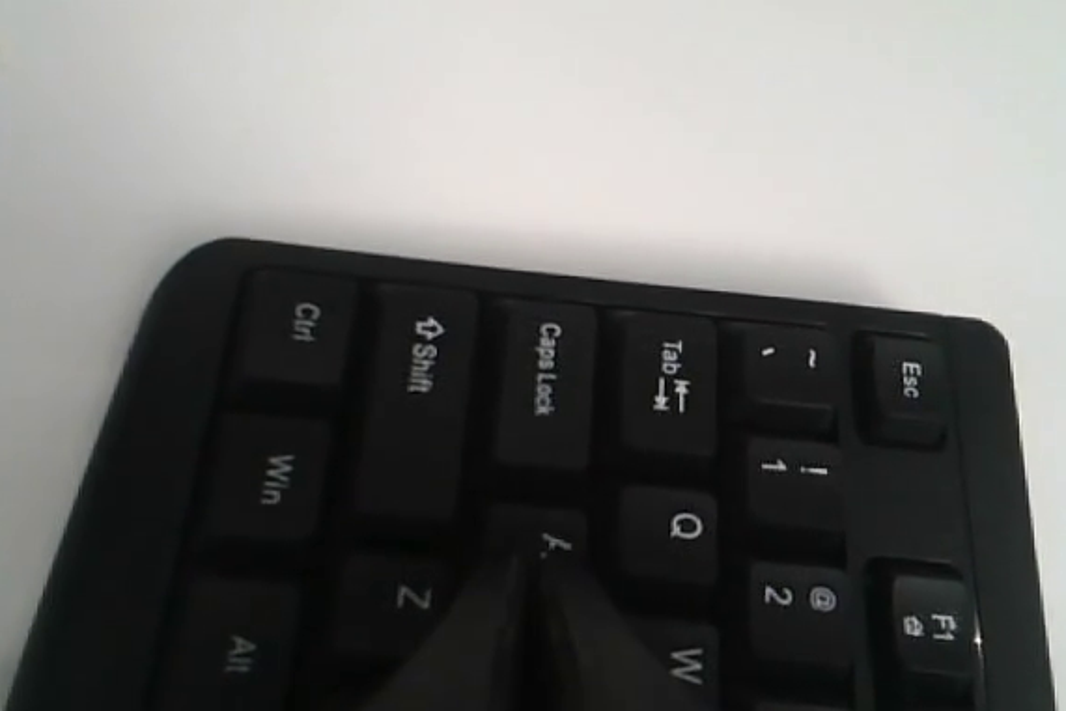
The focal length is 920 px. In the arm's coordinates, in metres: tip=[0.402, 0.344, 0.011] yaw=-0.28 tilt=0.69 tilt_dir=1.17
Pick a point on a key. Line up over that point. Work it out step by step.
Key: pixel (559, 534)
Spot straight below the gripper: (508, 676)
Offset right in the image ≈ 0.005 m
Offset up in the image ≈ 0.018 m
Image right, in the arm's axes = (cos(yaw), sin(yaw)) = (cos(-0.28), sin(-0.28)) = (0.961, -0.276)
Image up, in the arm's axes = (-sin(yaw), cos(yaw)) = (0.276, 0.961)
Move = offset right × image right + offset up × image up = 0.005 × (0.961, -0.276) + 0.018 × (0.276, 0.961) = (0.010, 0.016) m
Goal = tip + move = (0.402, 0.344) + (0.010, 0.016) = (0.412, 0.360) m
Length of the move = √(0.010² + 0.016²) = 0.019 m
Lined up already (within 0.02 m)? 0.019 < 0.02, so yes
